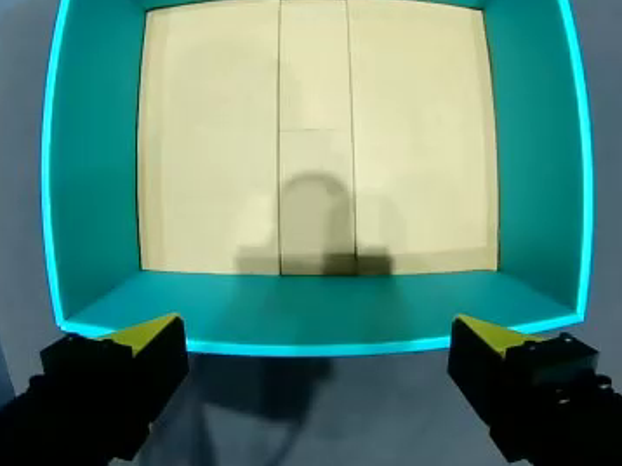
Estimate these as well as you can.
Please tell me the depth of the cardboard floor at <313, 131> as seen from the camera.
32.3 centimetres.
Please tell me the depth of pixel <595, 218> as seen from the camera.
33.0 centimetres.
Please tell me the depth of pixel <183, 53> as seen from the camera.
31.5 centimetres.
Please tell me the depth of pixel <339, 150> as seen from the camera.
32.4 centimetres.
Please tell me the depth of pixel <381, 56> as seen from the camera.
31.1 centimetres.
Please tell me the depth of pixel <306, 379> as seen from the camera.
36.1 centimetres.
